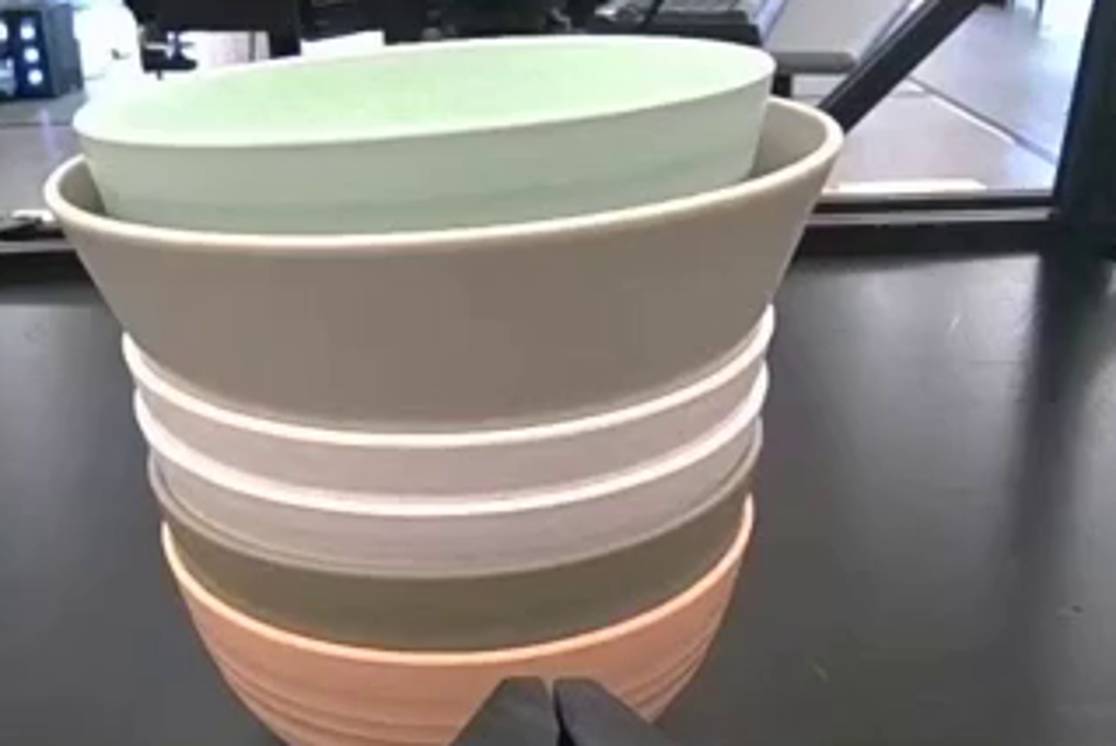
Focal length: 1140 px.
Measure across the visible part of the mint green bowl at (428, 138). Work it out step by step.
Real size ≈ 12.2 cm
Edges: (91, 163), (761, 111)
Size in the image = √((761 - 91)² + (163 - 111)²) = 672 px
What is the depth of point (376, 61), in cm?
29.4
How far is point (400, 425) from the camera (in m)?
0.20
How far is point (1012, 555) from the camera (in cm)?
40.2
